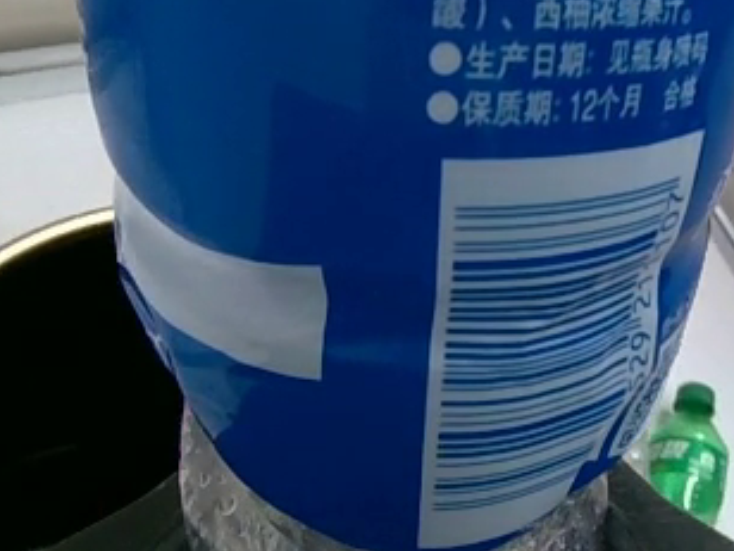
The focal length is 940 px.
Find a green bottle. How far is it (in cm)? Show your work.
Pixel: (687, 449)
Edge pixels: (649, 454), (728, 454)
Size in pixels = 728 - 649 = 79 px
Actual size ~ 5.7 cm
Depth = focal length * actual size / size in pixels = 940 * 5.7 / 79 = 67.8 cm
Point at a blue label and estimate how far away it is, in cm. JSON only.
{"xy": [427, 17], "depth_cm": 5.7}
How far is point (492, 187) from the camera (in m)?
0.06
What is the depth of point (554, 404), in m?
0.08
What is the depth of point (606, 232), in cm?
6.8
